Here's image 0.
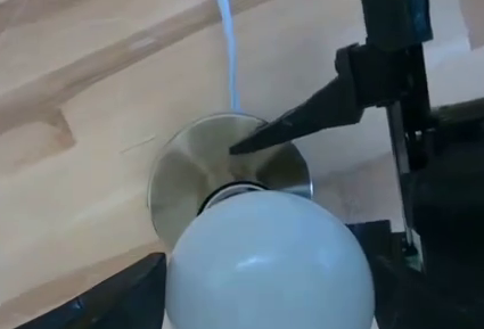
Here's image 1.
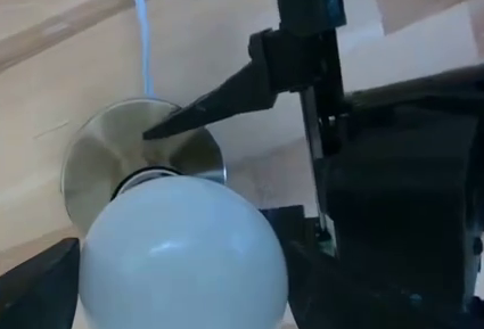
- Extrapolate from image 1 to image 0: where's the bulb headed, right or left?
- right
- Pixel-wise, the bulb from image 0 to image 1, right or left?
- left
